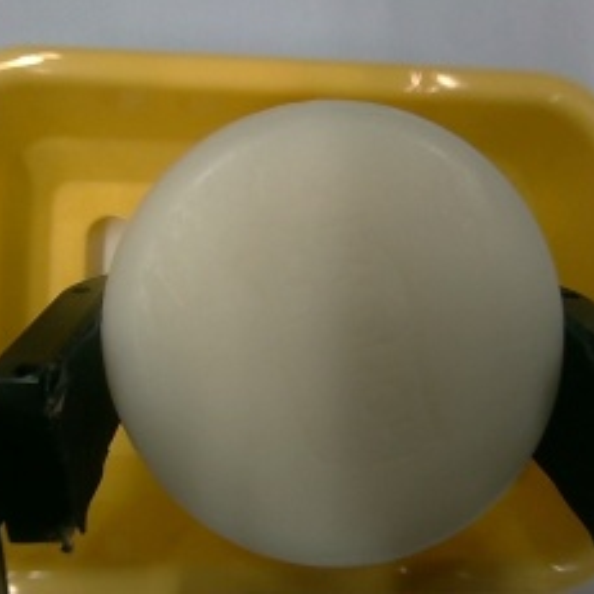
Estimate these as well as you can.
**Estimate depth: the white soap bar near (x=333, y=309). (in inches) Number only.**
2.6

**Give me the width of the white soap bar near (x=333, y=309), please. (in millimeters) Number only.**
57

